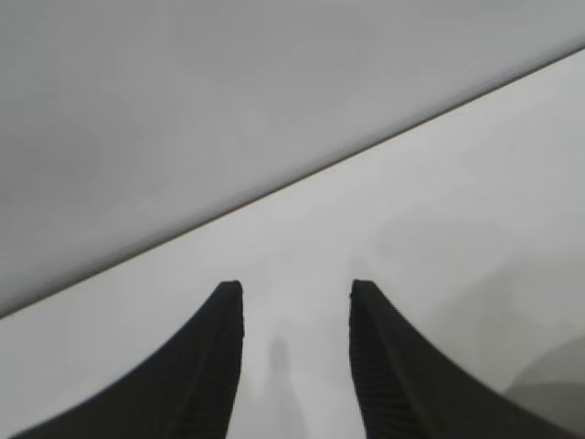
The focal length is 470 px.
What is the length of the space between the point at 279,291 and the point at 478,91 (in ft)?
0.930

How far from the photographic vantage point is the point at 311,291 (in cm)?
33.9

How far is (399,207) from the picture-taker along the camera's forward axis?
1.243 feet

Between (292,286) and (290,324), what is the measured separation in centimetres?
2.7

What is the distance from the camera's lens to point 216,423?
0.289ft

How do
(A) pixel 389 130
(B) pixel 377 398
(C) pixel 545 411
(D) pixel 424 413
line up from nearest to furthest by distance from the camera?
(D) pixel 424 413
(B) pixel 377 398
(C) pixel 545 411
(A) pixel 389 130

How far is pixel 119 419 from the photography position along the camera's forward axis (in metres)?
0.064

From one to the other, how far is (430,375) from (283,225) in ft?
0.941

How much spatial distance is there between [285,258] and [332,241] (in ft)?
0.125

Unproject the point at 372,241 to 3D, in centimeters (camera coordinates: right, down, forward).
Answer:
(5.7, 2.6, 36.2)

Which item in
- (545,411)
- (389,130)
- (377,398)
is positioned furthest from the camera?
(389,130)

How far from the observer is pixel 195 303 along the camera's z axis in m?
0.330

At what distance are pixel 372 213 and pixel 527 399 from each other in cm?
16.2

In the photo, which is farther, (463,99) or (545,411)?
(463,99)

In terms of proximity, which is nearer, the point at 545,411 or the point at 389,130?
the point at 545,411

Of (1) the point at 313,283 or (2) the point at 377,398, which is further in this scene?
(1) the point at 313,283

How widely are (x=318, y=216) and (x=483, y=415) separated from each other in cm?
30.3

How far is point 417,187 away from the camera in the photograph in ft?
1.277

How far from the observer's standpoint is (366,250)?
0.358 m

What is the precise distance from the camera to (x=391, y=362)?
0.084 metres

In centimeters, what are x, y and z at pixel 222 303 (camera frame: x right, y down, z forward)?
(-1.7, 2.1, 10.5)

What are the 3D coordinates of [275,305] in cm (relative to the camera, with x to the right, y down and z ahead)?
(-1.6, 6.9, 33.2)

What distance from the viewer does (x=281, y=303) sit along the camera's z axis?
0.334 m
